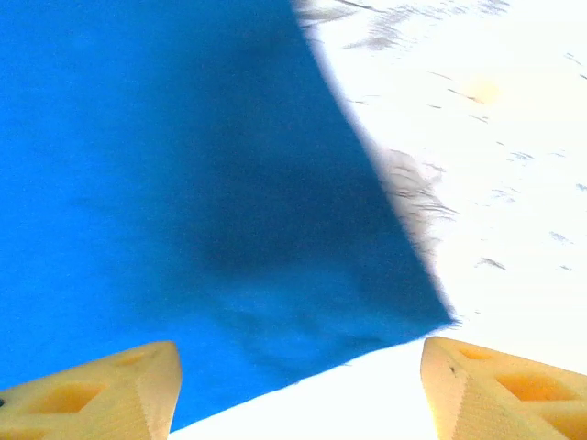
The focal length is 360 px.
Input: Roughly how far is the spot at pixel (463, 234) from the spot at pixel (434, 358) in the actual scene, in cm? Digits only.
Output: 4.7
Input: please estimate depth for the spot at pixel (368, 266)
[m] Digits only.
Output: 0.116
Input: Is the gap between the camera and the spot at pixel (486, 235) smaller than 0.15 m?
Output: yes
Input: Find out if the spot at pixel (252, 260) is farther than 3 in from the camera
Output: yes
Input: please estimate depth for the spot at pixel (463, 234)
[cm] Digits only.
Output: 11.5
